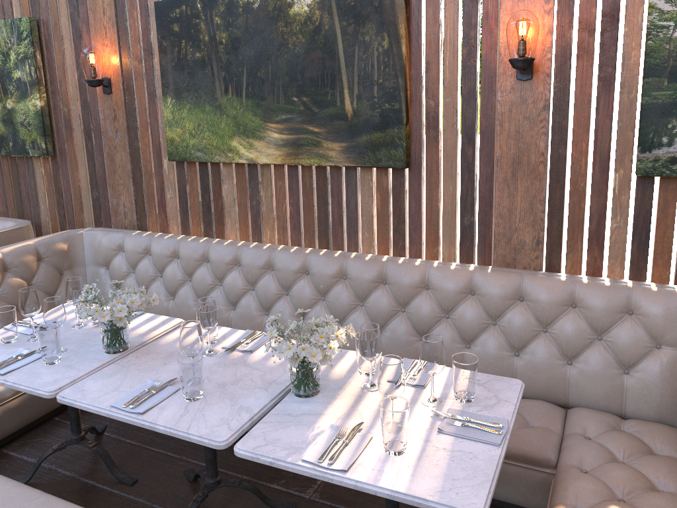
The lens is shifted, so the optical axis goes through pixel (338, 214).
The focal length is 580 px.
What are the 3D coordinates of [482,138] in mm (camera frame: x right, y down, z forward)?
(738, -388, 2990)

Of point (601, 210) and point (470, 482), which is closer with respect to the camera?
point (470, 482)

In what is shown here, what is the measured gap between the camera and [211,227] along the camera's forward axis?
388 centimetres

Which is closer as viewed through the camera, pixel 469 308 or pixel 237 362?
pixel 237 362

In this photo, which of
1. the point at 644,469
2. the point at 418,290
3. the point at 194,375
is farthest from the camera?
the point at 418,290

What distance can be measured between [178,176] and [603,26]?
8.76ft

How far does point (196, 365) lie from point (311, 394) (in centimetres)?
43

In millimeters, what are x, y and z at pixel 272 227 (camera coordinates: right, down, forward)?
(-412, 79, 3665)

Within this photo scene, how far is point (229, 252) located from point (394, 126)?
4.23 ft

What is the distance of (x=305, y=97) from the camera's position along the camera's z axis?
3302mm

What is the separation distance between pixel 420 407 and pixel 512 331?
97 cm

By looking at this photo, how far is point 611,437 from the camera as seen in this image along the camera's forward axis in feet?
8.02

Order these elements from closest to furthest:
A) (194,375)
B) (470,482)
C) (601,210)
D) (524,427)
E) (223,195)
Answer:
1. (470,482)
2. (194,375)
3. (524,427)
4. (601,210)
5. (223,195)

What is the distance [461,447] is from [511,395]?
39 cm

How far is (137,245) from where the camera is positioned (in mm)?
3908

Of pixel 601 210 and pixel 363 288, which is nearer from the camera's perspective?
pixel 601 210

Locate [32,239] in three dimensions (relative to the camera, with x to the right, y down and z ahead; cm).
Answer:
(-203, 17, 388)

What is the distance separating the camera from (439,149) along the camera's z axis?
311 cm

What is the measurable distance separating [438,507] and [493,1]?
2270mm

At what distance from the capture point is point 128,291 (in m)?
2.59

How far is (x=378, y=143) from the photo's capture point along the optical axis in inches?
125

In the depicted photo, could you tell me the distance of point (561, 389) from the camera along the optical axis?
8.98ft

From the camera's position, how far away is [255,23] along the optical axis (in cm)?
335
